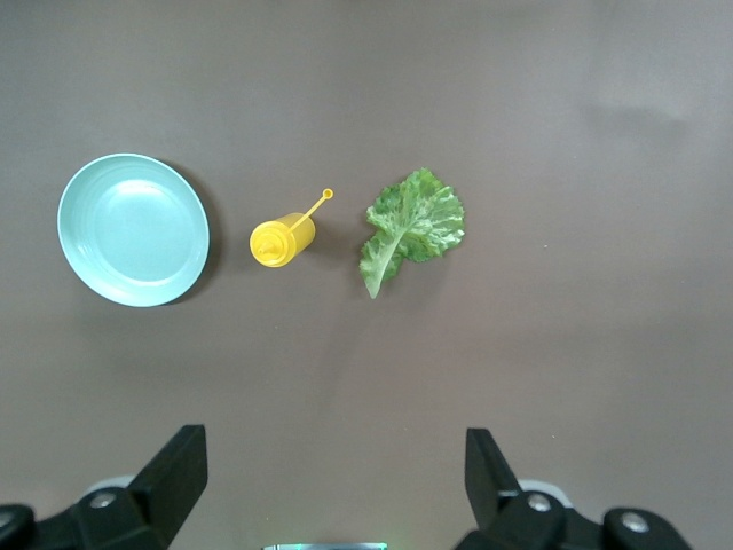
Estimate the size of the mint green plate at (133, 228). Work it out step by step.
Real size ≈ 19.9 cm
Edge pixels: (76, 173), (190, 286)
Size in the image = √((190 − 76)² + (286 − 173)²) = 161 px
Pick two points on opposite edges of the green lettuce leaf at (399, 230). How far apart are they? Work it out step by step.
Real size ≈ 14.1 cm
Edge pixels: (362, 254), (455, 196)
Size in the image = √((455 − 362)² + (254 − 196)²) = 110 px
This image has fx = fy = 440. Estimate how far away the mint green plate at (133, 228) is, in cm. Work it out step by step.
Depth = focal length × real size / size in the image = 440 × 19.9 / 161 = 54.4 cm
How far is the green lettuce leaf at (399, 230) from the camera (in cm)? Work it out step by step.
Depth = focal length × real size / size in the image = 440 × 14.1 / 110 = 56.4 cm
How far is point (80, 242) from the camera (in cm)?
58.6
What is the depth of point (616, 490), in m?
0.658
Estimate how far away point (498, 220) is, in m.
0.581
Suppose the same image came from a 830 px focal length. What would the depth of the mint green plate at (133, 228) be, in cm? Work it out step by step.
Depth = focal length × real size / size in the image = 830 × 19.9 / 161 = 102.6 cm
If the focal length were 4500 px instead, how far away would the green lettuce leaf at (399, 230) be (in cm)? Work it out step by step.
Depth = focal length × real size / size in the image = 4500 × 14.1 / 110 = 576.8 cm
